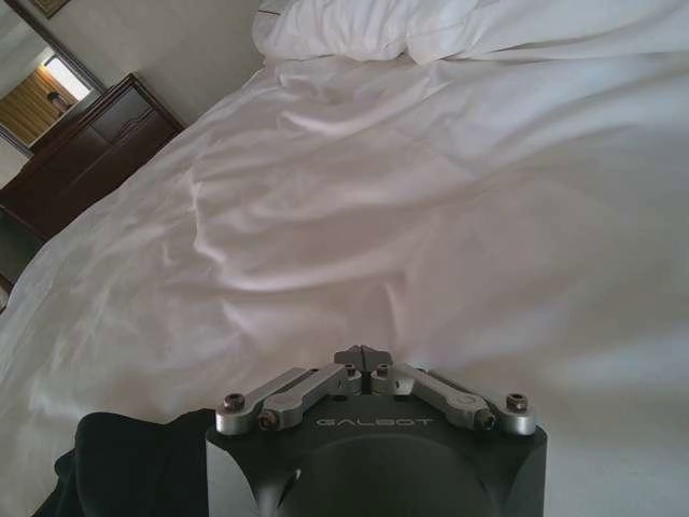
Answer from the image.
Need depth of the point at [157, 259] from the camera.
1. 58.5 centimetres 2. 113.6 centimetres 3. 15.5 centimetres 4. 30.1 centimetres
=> 1.
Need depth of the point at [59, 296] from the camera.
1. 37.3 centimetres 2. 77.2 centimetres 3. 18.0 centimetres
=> 2.
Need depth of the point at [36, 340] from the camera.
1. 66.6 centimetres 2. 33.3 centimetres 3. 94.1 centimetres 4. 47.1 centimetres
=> 1.
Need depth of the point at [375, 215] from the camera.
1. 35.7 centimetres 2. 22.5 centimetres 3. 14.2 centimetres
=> 1.
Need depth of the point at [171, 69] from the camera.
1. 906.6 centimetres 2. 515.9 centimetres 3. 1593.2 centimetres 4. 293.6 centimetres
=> 4.
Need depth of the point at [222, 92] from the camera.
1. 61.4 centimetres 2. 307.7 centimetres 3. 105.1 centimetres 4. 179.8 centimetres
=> 2.
